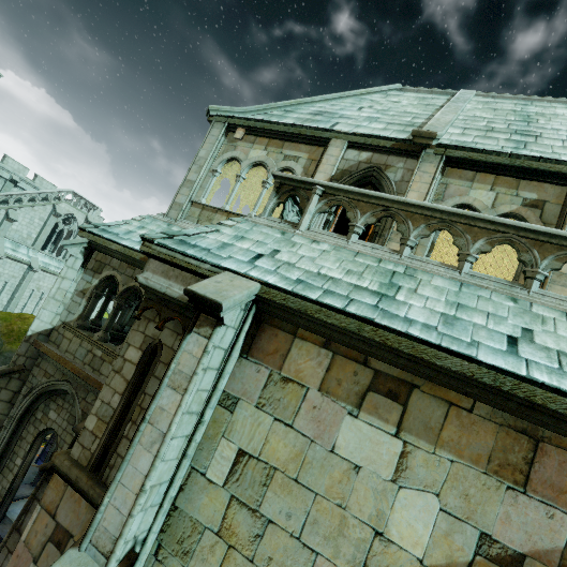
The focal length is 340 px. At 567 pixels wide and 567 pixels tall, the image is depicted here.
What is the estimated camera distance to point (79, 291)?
33.1 feet

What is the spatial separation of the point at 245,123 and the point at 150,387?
8.98m

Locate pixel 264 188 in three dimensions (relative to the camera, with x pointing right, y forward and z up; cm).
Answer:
(-61, 1058, 291)

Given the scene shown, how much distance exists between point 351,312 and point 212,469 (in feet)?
10.5

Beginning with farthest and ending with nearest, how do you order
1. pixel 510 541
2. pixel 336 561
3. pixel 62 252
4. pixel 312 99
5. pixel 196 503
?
pixel 62 252, pixel 312 99, pixel 196 503, pixel 336 561, pixel 510 541

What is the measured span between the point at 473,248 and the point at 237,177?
24.4 ft

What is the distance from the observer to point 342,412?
4.85 metres

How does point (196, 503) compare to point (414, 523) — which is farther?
point (196, 503)

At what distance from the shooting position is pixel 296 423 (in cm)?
498

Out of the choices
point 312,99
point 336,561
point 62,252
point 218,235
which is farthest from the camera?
point 62,252

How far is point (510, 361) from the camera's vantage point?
4.23 m

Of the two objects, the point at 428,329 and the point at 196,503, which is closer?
the point at 428,329

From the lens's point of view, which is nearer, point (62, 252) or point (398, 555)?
point (398, 555)

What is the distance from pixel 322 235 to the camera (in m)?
6.84

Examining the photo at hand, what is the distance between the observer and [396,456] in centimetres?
449

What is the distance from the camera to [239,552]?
15.3 feet

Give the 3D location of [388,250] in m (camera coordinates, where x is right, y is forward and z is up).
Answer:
(1.92, 6.38, 0.61)

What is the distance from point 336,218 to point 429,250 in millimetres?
2563

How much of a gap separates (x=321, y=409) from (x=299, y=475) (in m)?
0.94

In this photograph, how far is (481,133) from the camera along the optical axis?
9.86m

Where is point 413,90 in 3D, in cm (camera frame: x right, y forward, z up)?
(539, 1476, 805)

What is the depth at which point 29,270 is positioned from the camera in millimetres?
30334

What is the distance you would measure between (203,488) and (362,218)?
5.40m
